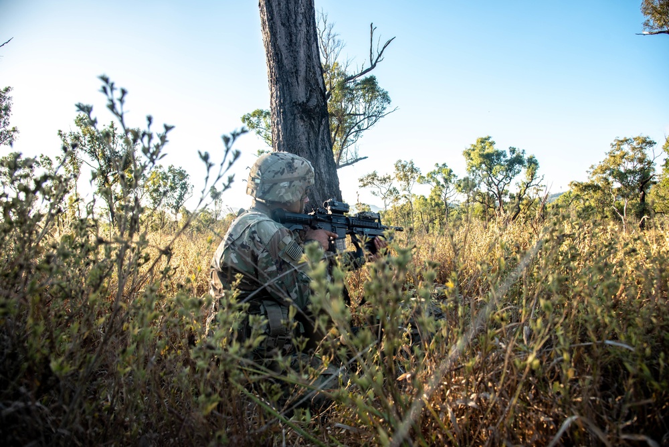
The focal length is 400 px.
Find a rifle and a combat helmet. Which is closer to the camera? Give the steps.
Rifle: at (338, 224), depth ~ 182.0 cm
Combat helmet: at (279, 178), depth ~ 163.5 cm
Comparison: 163.5 < 182.0
Closer to the camera: combat helmet
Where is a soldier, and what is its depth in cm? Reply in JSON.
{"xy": [273, 260], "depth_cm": 142.7}
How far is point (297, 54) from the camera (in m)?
2.117
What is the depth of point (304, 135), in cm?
211.9
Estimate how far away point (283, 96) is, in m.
2.123
